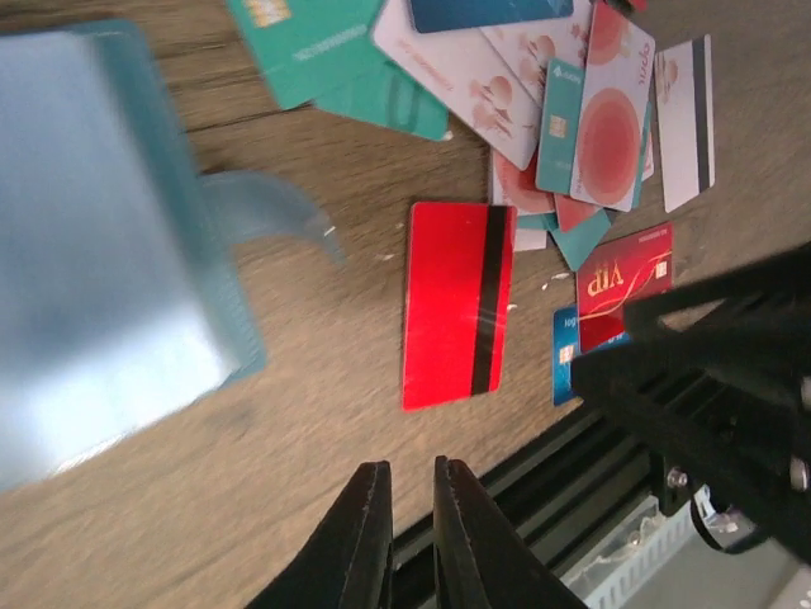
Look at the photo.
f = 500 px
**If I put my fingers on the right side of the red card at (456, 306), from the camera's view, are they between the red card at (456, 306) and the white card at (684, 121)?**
Yes.

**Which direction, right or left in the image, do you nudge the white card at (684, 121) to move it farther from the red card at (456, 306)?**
Right.

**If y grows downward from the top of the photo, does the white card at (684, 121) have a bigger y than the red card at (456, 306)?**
No.

